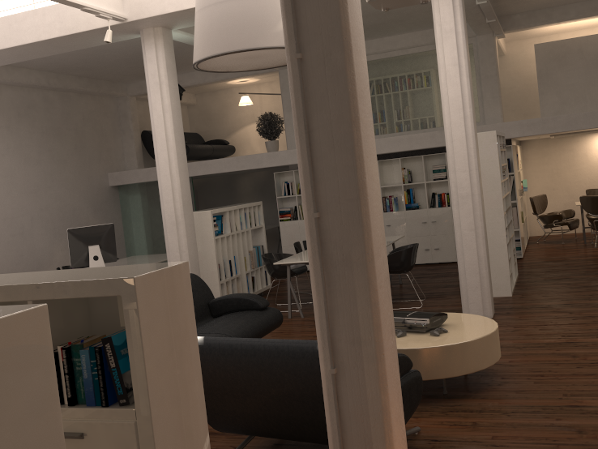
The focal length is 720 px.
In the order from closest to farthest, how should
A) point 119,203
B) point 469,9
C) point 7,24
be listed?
point 7,24, point 469,9, point 119,203

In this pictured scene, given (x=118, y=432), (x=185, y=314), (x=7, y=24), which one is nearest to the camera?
(x=118, y=432)

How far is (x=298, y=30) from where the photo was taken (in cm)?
425

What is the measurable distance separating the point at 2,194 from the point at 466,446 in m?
12.1

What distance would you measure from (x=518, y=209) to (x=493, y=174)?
4571 mm

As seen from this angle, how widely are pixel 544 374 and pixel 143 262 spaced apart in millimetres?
8957

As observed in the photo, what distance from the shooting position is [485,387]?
7.28m

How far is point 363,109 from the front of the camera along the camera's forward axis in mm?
4319

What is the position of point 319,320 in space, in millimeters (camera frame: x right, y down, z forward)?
(125, 584, 4386)

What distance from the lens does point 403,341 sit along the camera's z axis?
7.17m

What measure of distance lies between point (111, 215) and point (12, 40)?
747 cm

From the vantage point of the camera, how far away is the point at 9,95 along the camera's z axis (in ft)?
50.6

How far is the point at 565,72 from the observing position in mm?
16068

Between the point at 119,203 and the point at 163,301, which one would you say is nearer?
the point at 163,301

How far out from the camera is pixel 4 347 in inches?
102

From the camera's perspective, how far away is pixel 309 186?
4.32 meters

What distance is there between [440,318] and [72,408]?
4.77 metres

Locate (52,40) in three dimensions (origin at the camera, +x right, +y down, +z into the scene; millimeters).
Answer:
(-4077, -3033, 11728)

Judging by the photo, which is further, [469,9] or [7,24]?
[469,9]

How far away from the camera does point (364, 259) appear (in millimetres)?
4255

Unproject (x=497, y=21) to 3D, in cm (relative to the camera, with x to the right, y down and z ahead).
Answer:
(390, -400, 1420)

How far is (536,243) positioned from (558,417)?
12.6 metres

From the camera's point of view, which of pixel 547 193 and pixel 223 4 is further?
pixel 547 193
